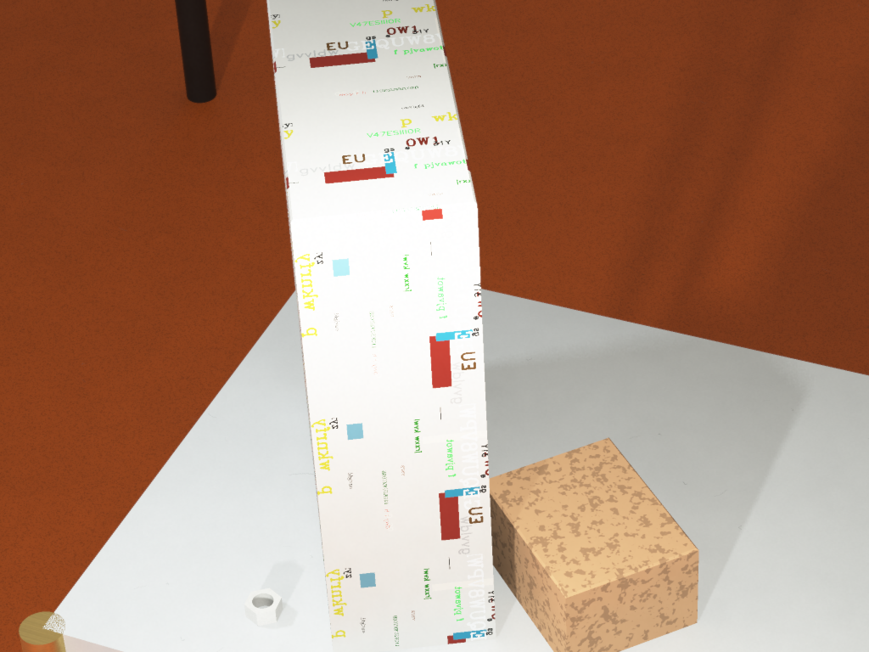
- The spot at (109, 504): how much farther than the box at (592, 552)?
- 1.02 metres
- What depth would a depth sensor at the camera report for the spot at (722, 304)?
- 2.17 metres
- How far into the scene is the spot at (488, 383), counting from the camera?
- 1.13 metres
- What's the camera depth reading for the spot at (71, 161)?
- 2.37 metres
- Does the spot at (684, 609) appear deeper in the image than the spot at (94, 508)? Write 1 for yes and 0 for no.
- 0
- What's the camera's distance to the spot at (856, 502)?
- 1.06 metres
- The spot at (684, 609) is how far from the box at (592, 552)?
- 0.05 metres
